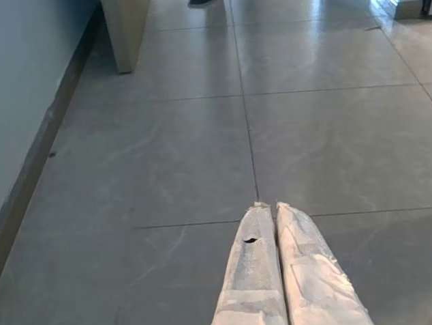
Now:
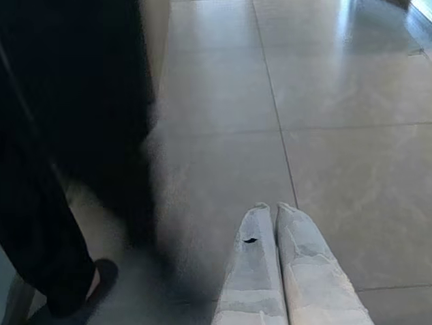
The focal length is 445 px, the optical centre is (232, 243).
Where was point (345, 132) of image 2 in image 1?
[301, 95]
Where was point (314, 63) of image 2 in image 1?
[280, 38]
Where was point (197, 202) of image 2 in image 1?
[165, 152]
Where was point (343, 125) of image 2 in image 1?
[299, 90]
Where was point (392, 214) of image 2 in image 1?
[334, 159]
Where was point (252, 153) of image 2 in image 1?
[216, 113]
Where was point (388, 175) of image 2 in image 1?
[335, 129]
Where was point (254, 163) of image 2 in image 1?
[217, 121]
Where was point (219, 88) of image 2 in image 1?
[191, 61]
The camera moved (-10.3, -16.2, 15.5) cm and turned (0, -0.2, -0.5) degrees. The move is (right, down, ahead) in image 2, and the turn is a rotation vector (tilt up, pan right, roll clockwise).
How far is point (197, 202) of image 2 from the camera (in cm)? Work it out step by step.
Match in image 1: (165, 152)
Lens distortion: small
With the camera's turn undone = (165, 152) rotated by (0, 0.2, 0.5) degrees = (167, 151)
Parallax in y = 151 - 202 = -51 px
Pixels from centre = 151 - 243 = -92 px
Depth = (focal length * move down - pixels from centre * move ahead) / parallax = (445 * (-16.2) - (-92) * 15.5) / (-51) = (-7209 - (-1426)) / (-51) = -5783 / (-51) = 113.4 cm
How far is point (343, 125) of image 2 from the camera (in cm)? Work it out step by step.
Match in image 1: (299, 90)
Lens distortion: small
With the camera's turn undone = (299, 90) rotated by (0, 0.2, 0.5) degrees = (302, 91)
Parallax in x = 302 - 343 = -41 px
Pixels from centre = 302 - 232 = 70 px
Depth = (focal length * move right - pixels from centre * move ahead) / parallax = (445 * (-10.3) - 70 * 15.5) / (-41) = (-4583.5 - 1085) / (-41) = -5668.5 / (-41) = 138.3 cm
